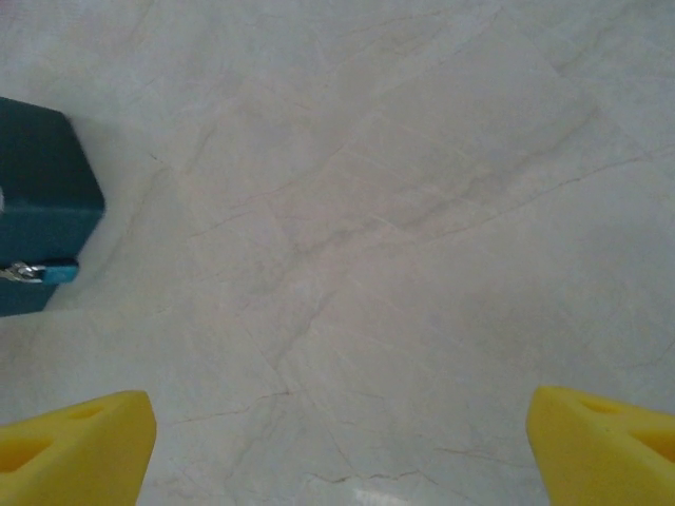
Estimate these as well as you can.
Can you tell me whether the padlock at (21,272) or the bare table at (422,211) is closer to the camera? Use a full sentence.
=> Between the padlock at (21,272) and the bare table at (422,211), the one more in the foreground is the bare table.
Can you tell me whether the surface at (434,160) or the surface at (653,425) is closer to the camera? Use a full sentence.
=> Between the surface at (434,160) and the surface at (653,425), the one more in the foreground is the surface at (653,425).
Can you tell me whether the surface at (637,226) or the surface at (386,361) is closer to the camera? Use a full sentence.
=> Between the surface at (637,226) and the surface at (386,361), the one more in the foreground is the surface at (637,226).
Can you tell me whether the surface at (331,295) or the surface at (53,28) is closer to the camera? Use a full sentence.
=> Between the surface at (331,295) and the surface at (53,28), the one more in the foreground is the surface at (331,295).
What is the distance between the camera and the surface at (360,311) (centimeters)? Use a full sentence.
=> In camera coordinates, the surface at (360,311) has a depth of 21.2 cm.
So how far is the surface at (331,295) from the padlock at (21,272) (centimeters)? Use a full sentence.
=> A straight line from the surface at (331,295) to the padlock at (21,272) would be 28.9 cm long.
